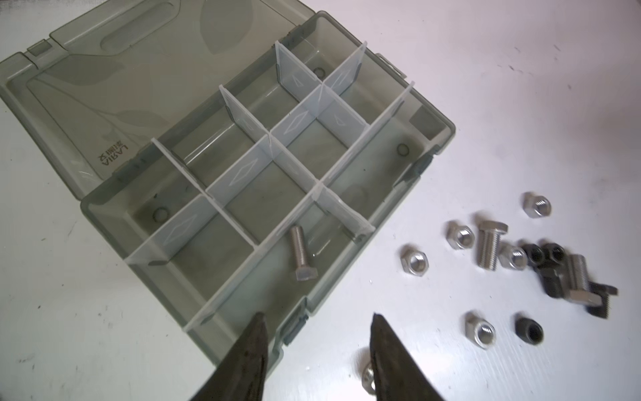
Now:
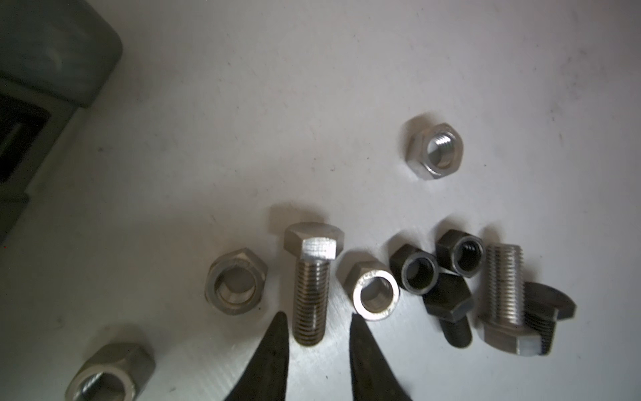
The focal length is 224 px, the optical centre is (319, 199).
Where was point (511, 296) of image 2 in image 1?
[582, 277]
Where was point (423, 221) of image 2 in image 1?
[533, 235]
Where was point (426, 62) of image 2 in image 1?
[530, 172]
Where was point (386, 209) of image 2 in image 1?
[516, 225]
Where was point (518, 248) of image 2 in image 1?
[582, 256]
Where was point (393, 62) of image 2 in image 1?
[517, 169]
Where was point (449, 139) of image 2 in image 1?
[544, 202]
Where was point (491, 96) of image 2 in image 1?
[560, 190]
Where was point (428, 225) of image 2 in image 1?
[535, 238]
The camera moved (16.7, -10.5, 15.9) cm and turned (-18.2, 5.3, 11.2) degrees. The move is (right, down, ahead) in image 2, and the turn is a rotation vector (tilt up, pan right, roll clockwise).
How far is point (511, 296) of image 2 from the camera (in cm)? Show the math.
In image 1: (582, 277)
Lens distortion: small
Corrected for the turn = (582, 277) rotated by (18.2, -5.3, -11.2) degrees = (535, 156)
Parallax in y = 156 - 296 = -140 px
Pixels from centre = 156 - 199 = -43 px
Depth = (focal length * move down - pixels from centre * move ahead) / parallax = (224 * (-10.5) - (-43) * 15.9) / (-140) = (-2352 - (-683.7)) / (-140) = -1668.3 / (-140) = 11.9 cm
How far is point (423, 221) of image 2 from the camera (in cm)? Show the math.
In image 1: (533, 235)
Lens distortion: small
Corrected for the turn = (533, 235) rotated by (18.2, -5.3, -11.2) degrees = (498, 125)
Parallax in y = 125 - 221 = -96 px
Pixels from centre = 125 - 199 = -74 px
Depth = (focal length * move down - pixels from centre * move ahead) / parallax = (224 * (-10.5) - (-74) * 15.9) / (-96) = (-2352 - (-1176.6)) / (-96) = -1175.4 / (-96) = 12.2 cm
